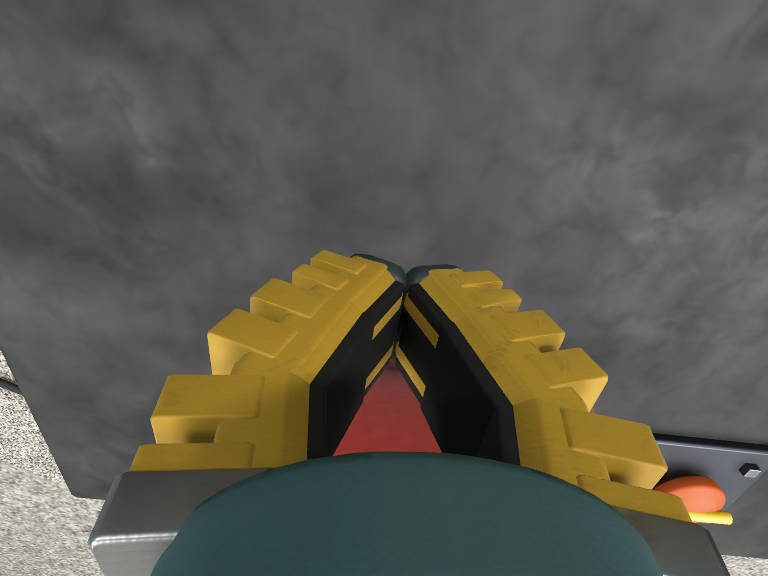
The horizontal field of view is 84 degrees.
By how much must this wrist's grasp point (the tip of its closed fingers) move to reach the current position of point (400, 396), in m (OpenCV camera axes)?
(0.008, 0.069, 0.194)

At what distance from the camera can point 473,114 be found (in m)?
0.26

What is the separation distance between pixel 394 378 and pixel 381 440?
6.3 centimetres

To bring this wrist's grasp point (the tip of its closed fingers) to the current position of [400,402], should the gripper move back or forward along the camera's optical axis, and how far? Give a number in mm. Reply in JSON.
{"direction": "forward", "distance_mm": 188}

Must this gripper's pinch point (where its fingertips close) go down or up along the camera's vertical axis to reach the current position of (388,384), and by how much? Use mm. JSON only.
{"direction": "down", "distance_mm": 62}

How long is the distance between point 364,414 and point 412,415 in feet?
0.11

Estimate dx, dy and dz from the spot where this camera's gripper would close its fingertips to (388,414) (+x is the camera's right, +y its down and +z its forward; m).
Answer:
(-0.001, 0.077, 0.176)

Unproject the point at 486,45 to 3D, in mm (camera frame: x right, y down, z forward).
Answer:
(57, -134, 236)

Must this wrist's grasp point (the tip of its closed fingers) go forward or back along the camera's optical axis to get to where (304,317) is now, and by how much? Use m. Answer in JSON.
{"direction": "back", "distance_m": 0.029}

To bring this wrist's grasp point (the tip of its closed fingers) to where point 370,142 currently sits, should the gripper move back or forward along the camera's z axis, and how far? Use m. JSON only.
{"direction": "forward", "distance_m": 0.148}

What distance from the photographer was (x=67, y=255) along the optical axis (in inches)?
12.43

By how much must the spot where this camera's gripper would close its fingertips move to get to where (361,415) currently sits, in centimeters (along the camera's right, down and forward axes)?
(-1.9, 7.6, 17.3)

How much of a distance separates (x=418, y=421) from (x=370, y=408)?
0.112 feet

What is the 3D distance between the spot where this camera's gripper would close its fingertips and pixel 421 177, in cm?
18.1

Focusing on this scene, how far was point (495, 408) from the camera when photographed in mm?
79

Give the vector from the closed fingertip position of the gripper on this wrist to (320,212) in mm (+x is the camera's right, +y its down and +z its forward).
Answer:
(-48, -62, 175)

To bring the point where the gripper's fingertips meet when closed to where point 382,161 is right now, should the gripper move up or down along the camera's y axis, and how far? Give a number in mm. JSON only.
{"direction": "up", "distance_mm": 91}

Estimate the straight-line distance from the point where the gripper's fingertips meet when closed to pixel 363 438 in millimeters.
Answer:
181

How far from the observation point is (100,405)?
406 millimetres

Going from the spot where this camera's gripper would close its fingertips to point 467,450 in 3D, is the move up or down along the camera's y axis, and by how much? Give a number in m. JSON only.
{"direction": "down", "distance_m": 0.024}
